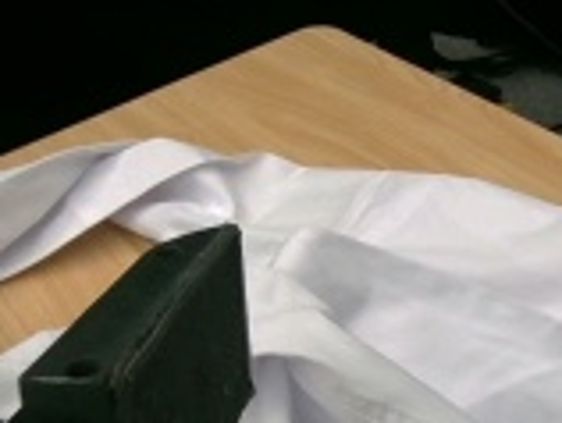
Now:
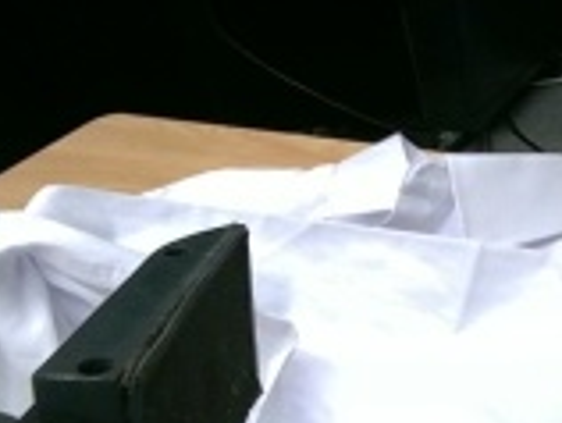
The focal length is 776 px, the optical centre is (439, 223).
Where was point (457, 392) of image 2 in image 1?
out of view
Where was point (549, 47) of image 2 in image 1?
out of view
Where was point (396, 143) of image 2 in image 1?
out of view
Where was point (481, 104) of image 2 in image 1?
out of view
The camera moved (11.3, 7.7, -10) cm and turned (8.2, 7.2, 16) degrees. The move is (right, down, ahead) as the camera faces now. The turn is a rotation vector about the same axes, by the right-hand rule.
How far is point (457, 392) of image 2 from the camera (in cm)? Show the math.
Match in image 1: out of view, so can't triangulate
Depth by eye: about 33.0 cm
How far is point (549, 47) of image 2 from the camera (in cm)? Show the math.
Match in image 1: out of view, so can't triangulate
Depth by eye: about 208.0 cm
